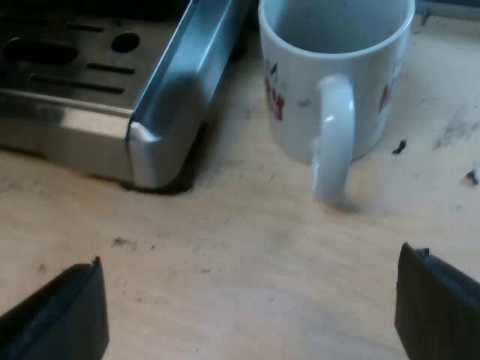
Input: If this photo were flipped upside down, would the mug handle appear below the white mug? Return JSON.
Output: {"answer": "no"}
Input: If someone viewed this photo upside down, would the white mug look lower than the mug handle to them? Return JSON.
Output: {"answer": "yes"}
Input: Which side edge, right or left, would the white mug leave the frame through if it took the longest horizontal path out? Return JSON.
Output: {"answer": "left"}
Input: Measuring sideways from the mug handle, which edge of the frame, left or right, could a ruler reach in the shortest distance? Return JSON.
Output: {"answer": "right"}
